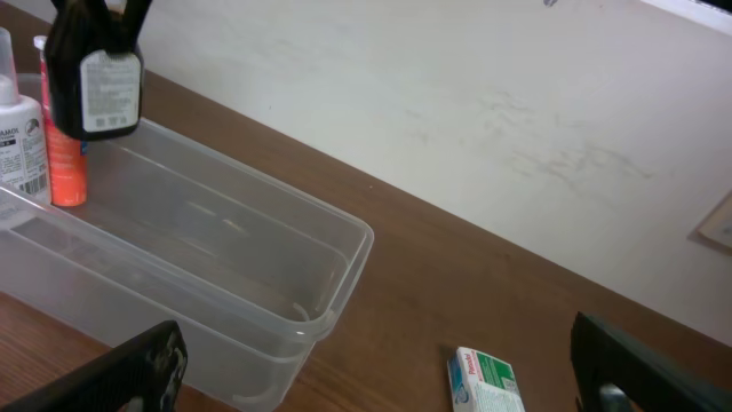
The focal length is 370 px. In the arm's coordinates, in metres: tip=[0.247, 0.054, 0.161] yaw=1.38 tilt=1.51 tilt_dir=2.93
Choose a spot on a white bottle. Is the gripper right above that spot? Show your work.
White bottle: pixel (24, 160)
Spot straight below the gripper: below the picture
Offset right in the picture: about -0.229 m
Offset up in the picture: about 0.188 m
Picture right, in the arm's axes = (cos(yaw), sin(yaw)) = (cos(1.38), sin(1.38)) = (0.190, 0.982)
Picture up, in the arm's axes = (-sin(yaw), cos(yaw)) = (-0.982, 0.190)
Move = offset right * picture right + offset up * picture up = -0.229 * (0.190, 0.982) + 0.188 * (-0.982, 0.190) = (-0.228, -0.189) m
New position = tip + move = (0.247, 0.054) + (-0.228, -0.189) = (0.019, -0.135) m
Distance to move = sqrt((-0.228)^2 + (-0.189)^2) = 0.296 m
Lined up (within 0.02 m)? 0.296 >= 0.02, so no
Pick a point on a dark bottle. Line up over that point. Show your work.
Dark bottle: pixel (95, 64)
Spot straight below the gripper: below the picture
Offset right in the picture: about -0.166 m
Offset up in the picture: about 0.163 m
Picture right, in the arm's axes = (cos(yaw), sin(yaw)) = (cos(1.38), sin(1.38)) = (0.190, 0.982)
Picture up, in the arm's axes = (-sin(yaw), cos(yaw)) = (-0.982, 0.190)
Move = offset right * picture right + offset up * picture up = -0.166 * (0.190, 0.982) + 0.163 * (-0.982, 0.190) = (-0.192, -0.132) m
New position = tip + move = (0.247, 0.054) + (-0.192, -0.132) = (0.055, -0.078) m
Distance to move = sqrt((-0.192)^2 + (-0.132)^2) = 0.233 m
Lined up before the move (within 0.02 m)? 0.233 >= 0.02, so no
